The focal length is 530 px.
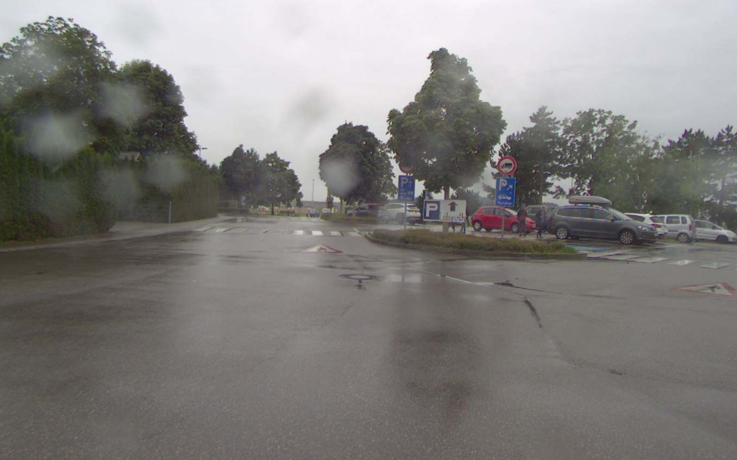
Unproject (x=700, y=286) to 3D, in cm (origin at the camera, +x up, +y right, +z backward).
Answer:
(-101, 628, -1081)

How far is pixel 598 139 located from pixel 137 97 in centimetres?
5433

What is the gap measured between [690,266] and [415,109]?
912 cm

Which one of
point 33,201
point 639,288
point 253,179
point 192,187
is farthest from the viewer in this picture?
point 253,179

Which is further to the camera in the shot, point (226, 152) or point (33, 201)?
point (226, 152)

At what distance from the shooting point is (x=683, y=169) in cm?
5593

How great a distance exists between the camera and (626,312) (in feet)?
25.7

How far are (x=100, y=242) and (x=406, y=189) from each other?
10.9 metres

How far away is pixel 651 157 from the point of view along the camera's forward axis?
191 feet

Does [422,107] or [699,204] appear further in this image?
[699,204]

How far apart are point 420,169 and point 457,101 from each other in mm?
2582

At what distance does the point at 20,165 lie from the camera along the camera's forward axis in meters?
14.0

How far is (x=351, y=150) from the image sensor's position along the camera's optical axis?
38.0 metres

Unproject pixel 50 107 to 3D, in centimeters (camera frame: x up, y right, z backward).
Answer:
(518, -1400, -2210)

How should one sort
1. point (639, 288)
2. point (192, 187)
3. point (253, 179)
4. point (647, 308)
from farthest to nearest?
point (253, 179) → point (192, 187) → point (639, 288) → point (647, 308)

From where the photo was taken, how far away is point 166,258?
24078mm

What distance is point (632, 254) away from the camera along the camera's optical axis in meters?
25.5

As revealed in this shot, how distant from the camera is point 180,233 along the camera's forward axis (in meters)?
27.0

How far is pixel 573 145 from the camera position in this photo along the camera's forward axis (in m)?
70.9

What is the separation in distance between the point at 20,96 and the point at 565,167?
56.4 meters

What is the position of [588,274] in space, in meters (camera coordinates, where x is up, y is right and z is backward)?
(-0.89, 4.59, -11.76)

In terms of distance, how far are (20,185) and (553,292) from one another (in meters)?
13.9

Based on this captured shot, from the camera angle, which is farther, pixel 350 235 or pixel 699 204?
pixel 699 204
